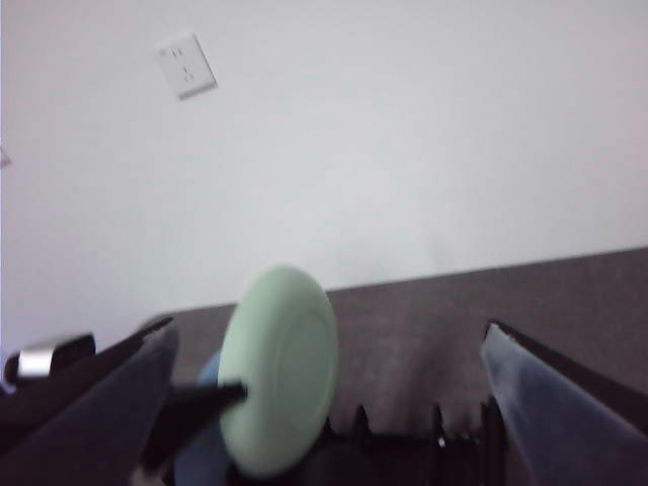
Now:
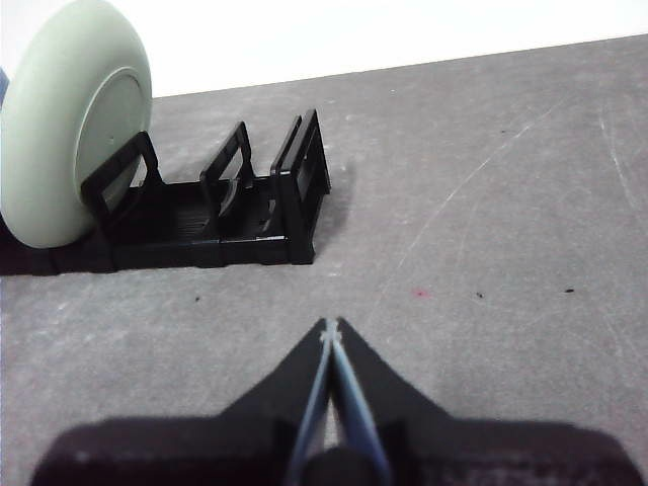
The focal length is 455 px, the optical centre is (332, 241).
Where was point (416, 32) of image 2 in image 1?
[551, 235]
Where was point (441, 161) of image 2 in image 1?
hidden
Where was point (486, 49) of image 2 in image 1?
[622, 243]
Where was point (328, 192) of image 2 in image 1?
[509, 450]
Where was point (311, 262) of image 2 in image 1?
out of view
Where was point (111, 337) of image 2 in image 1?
out of view
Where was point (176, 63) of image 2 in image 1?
[343, 267]
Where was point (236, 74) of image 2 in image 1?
[391, 271]
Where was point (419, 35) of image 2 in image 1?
[555, 237]
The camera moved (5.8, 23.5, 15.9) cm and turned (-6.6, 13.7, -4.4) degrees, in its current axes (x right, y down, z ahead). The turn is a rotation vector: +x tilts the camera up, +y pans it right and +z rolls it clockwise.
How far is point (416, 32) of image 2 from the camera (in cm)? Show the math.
Match in image 1: (551, 235)
Lens distortion: small
With the camera's turn undone = (551, 235) rotated by (6.6, -13.7, 4.4) degrees = (431, 196)
Parallax in y = 196 - 32 = 164 px
Pixels from centre = 196 - 241 = -45 px
Depth = (focal length * move down - pixels from centre * move ahead) / parallax = (455 * 23.5 - (-45) * 15.9) / 164 = (10692.5 - (-715.5)) / 164 = 11408 / 164 = 69.6 cm
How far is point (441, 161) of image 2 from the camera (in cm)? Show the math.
Match in image 1: hidden, so can't triangulate
Estimated depth ~ 44.8 cm
